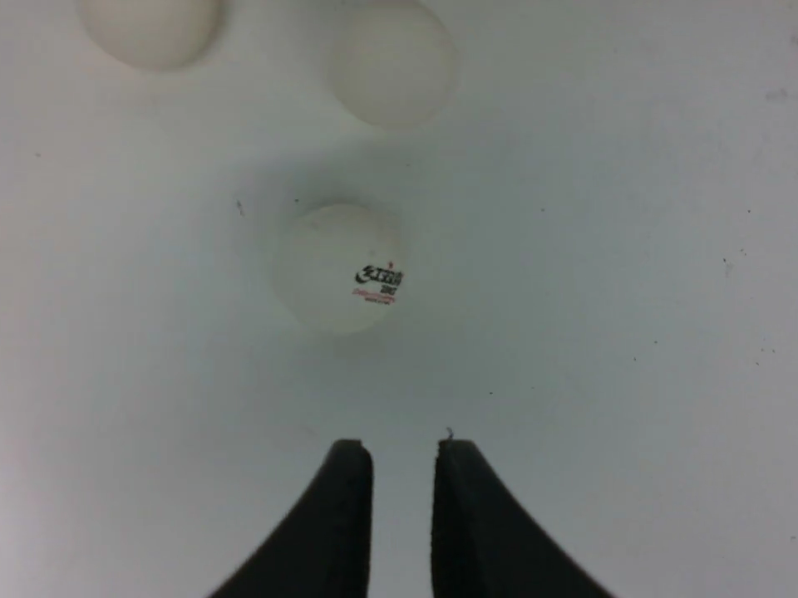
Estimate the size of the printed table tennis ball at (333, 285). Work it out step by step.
Actual size ≈ 4.6 cm
Edge pixels: (320, 330), (357, 207)
Size in the image = √((357 - 320)² + (330 - 207)²) = 128 px
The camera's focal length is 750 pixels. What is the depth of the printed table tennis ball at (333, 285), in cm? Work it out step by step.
Distance = focal length × actual size / size in the image = 750 × 4.6 / 128 = 27.0 cm
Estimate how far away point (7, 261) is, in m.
0.224
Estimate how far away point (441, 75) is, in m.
0.280
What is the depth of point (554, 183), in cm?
29.2
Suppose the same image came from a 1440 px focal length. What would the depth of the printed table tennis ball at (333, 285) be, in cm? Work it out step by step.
Distance = focal length × actual size / size in the image = 1440 × 4.6 / 128 = 51.7 cm
